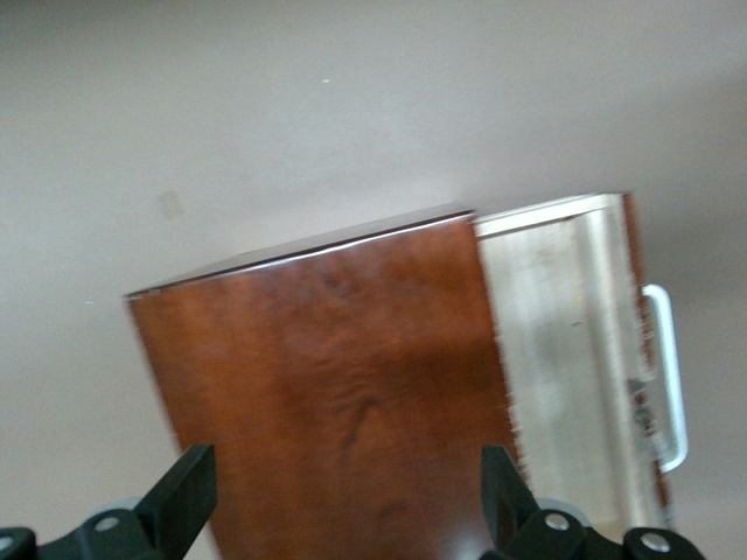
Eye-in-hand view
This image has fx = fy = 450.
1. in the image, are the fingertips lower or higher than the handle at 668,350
lower
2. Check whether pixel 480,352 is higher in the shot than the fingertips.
yes
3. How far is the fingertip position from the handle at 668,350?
approximately 33.6 cm
